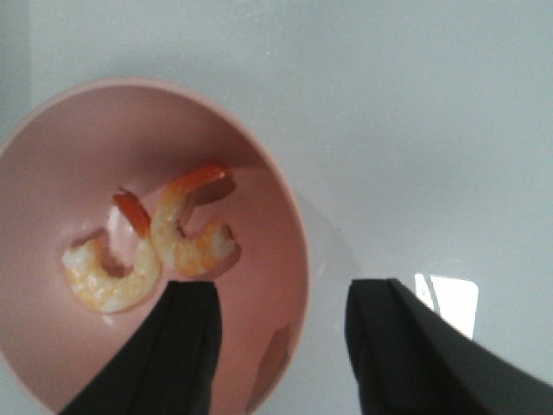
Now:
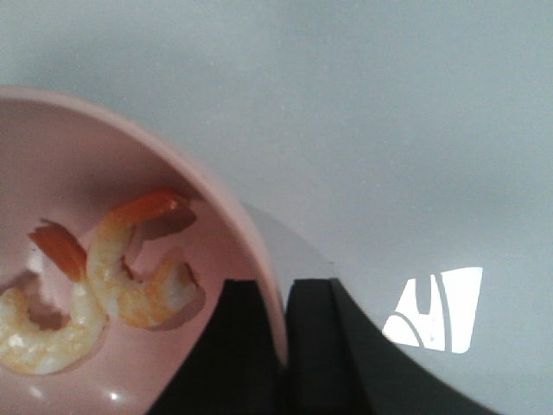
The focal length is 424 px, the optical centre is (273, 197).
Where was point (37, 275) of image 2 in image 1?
[109, 233]
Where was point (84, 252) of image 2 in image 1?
[148, 216]
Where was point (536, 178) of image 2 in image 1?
[495, 156]
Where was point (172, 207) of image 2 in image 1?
[220, 177]
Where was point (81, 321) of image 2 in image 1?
[142, 271]
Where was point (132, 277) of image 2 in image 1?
[184, 236]
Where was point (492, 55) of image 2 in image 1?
[461, 65]
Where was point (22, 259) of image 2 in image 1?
[99, 219]
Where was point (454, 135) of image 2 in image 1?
[434, 124]
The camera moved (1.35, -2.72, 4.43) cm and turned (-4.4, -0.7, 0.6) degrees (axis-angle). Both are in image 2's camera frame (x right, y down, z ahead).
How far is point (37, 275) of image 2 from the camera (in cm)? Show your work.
Match in image 1: (109, 233)
Lens distortion: small
Corrected for the turn = (109, 233) rotated by (4.4, 0.7, -0.6) degrees = (116, 202)
Shift in x = 116 - 37 = 79 px
Pixels from centre = 116 - 273 = -157 px
Depth = (focal length · move right - pixels from centre · move ahead) / shift = (424 · 1.35 - (-157) · 4.43) / 79 = (572.4 - (-695.51)) / 79 = 1267.91 / 79 = 16.0 cm
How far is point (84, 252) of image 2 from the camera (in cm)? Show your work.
Match in image 1: (148, 216)
Lens distortion: small
Corrected for the turn = (148, 216) rotated by (4.4, 0.7, -0.6) degrees = (154, 185)
Shift in x = 154 - 84 = 70 px
Pixels from centre = 154 - 273 = -119 px
Depth = (focal length · move right - pixels from centre · move ahead) / shift = (424 · 1.35 - (-119) · 4.43) / 70 = (572.4 - (-527.17)) / 70 = 1099.57 / 70 = 15.7 cm
